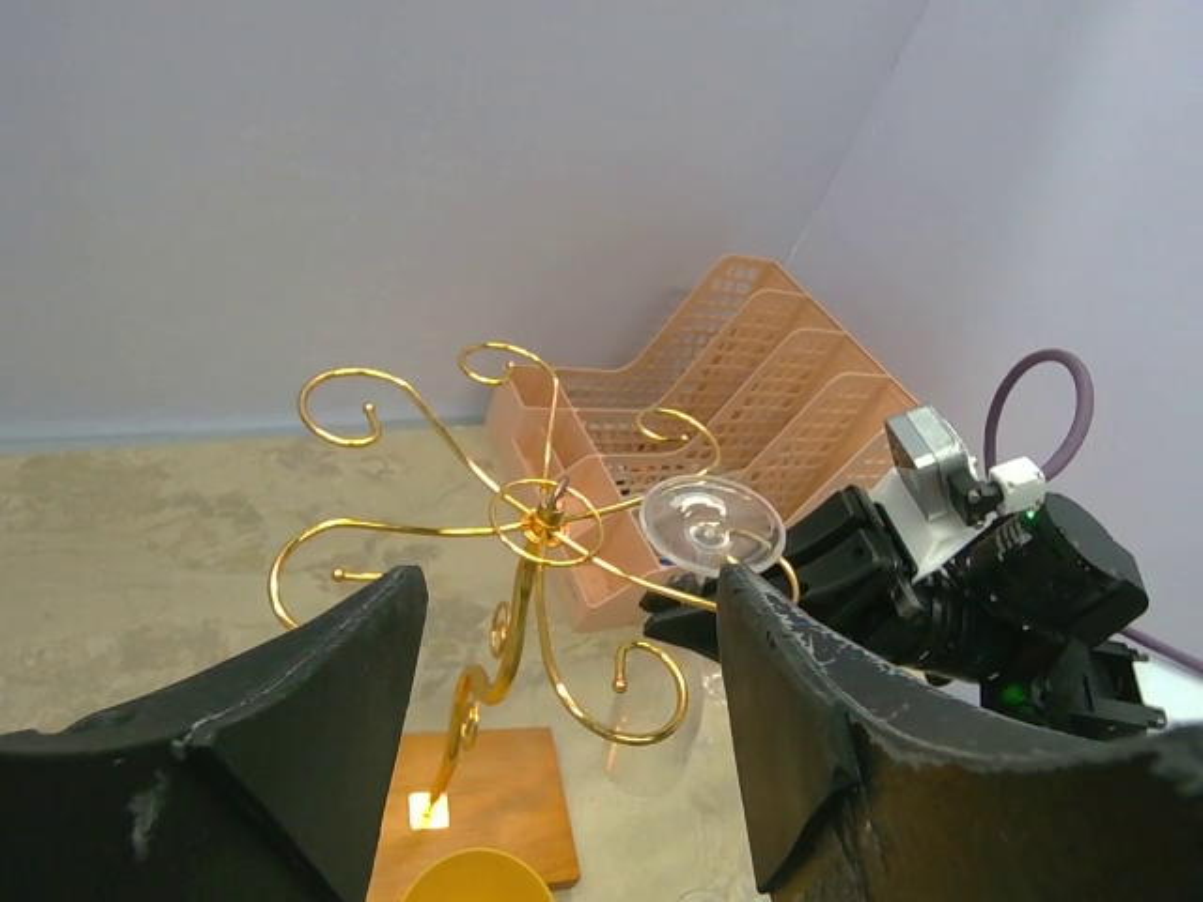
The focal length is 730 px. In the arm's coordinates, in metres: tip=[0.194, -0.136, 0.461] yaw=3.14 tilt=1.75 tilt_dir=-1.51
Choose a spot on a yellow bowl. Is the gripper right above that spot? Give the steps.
Yellow bowl: pixel (474, 874)
Where the gripper would land: below the picture
Error right in the picture ≈ 0.040 m
Error up in the picture ≈ 0.067 m
Picture right, in the arm's axes = (cos(yaw), sin(yaw)) = (cos(3.14), sin(3.14)) = (-1.000, 0.002)
Picture up, in the arm's axes = (-sin(yaw), cos(yaw)) = (-0.002, -1.000)
Move = error right × picture right + error up × picture up = 0.040 × (-1.000, 0.002) + 0.067 × (-0.002, -1.000) = (-0.040, -0.067) m
Target = tip + move = (0.194, -0.136) + (-0.040, -0.067) = (0.154, -0.203) m
Distance to move = √((-0.040)² + (-0.067)²) = 0.078 m
Lined up (within 0.02 m)? 0.078 ≥ 0.02, so no
